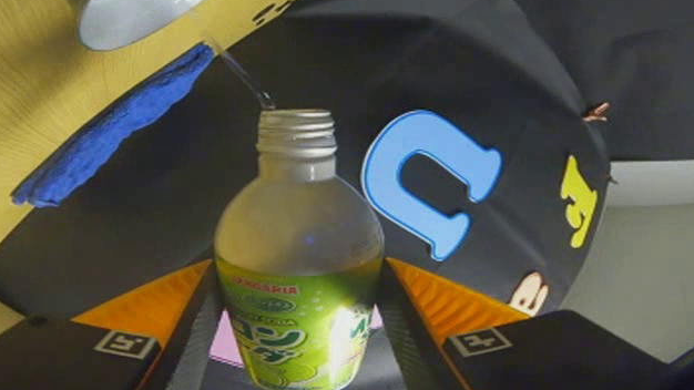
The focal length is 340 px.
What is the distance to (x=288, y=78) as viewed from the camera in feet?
1.935

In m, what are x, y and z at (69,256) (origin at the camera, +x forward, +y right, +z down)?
(0.369, -0.414, 0.130)

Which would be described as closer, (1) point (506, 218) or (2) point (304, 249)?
(2) point (304, 249)

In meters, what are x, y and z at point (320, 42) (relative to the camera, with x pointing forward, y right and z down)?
(0.640, -0.047, -0.361)

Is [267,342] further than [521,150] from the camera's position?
No

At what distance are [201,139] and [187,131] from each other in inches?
1.09

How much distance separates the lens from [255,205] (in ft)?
0.382

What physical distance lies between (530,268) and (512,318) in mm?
798

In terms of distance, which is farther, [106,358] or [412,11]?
[412,11]

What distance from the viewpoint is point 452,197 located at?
631mm

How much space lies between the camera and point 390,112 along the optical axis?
0.662 m

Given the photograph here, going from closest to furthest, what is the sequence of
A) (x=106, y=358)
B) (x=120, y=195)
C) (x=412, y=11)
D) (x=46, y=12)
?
(x=106, y=358) → (x=46, y=12) → (x=120, y=195) → (x=412, y=11)

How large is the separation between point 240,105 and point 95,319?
20.74 inches

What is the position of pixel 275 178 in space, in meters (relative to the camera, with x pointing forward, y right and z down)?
(0.117, -0.025, -0.006)

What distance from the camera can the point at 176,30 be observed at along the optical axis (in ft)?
0.888

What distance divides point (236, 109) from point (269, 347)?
50.6 cm

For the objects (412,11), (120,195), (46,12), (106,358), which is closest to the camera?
(106,358)

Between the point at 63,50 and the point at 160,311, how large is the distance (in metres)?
0.198

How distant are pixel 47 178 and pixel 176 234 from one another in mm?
231

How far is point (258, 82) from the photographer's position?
566mm

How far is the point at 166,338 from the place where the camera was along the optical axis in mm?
79

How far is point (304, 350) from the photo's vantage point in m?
0.120

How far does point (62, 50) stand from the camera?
13.5 cm
